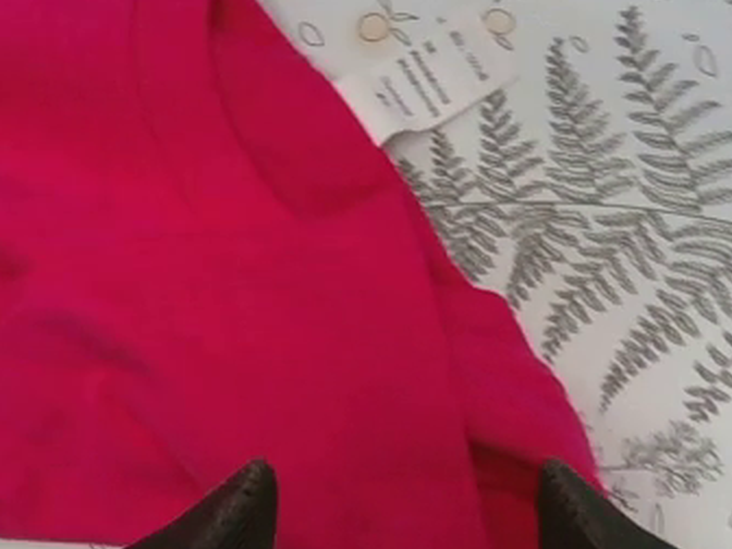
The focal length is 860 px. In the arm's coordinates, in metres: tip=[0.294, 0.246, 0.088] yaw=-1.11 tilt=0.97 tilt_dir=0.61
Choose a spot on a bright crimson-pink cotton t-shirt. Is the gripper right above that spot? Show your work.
Bright crimson-pink cotton t-shirt: pixel (66, 251)
Spot straight below the gripper: (449, 469)
Error right in the image ≈ -0.091 m
Error up in the image ≈ 0.051 m
Image right, in the arm's axes = (cos(yaw), sin(yaw)) = (cos(-1.11), sin(-1.11)) = (0.445, -0.896)
Image up, in the arm's axes = (-sin(yaw), cos(yaw)) = (0.896, 0.445)
Move = error right × image right + error up × image up = -0.091 × (0.445, -0.896) + 0.051 × (0.896, 0.445) = (0.005, 0.104) m
Goal = tip + move = (0.294, 0.246) + (0.005, 0.104) = (0.299, 0.350) m
Distance to move = √(0.005² + 0.104²) = 0.104 m
Lined up (within 0.02 m)? 0.104 ≥ 0.02, so no
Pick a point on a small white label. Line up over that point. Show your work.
Small white label: pixel (458, 66)
Spot straight below the gripper: (449, 469)
Error right in the image ≈ -0.002 m
Error up in the image ≈ 0.105 m
Image right, in the arm's axes = (cos(yaw), sin(yaw)) = (cos(-1.11), sin(-1.11)) = (0.445, -0.896)
Image up, in the arm's axes = (-sin(yaw), cos(yaw)) = (0.896, 0.445)
Move = error right × image right + error up × image up = -0.002 × (0.445, -0.896) + 0.105 × (0.896, 0.445) = (0.093, 0.049) m
Goal = tip + move = (0.294, 0.246) + (0.093, 0.049) = (0.387, 0.295) m
Distance to move = √(0.093² + 0.049²) = 0.105 m
Lined up before moving (within 0.02 m)? 0.105 ≥ 0.02, so no
